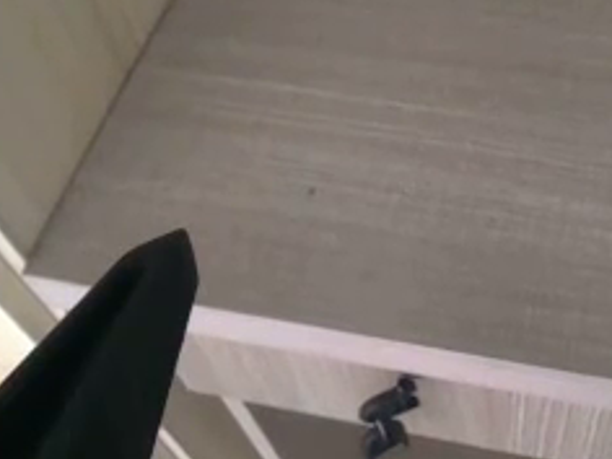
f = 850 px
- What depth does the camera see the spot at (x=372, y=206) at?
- 367 mm.
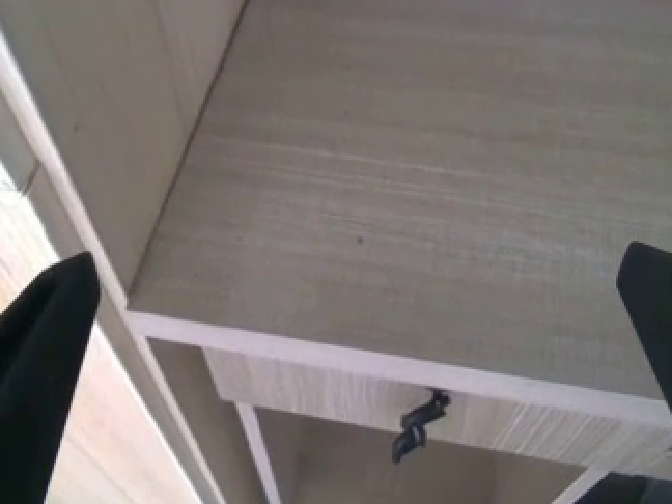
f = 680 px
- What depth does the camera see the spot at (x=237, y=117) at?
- 409 mm.
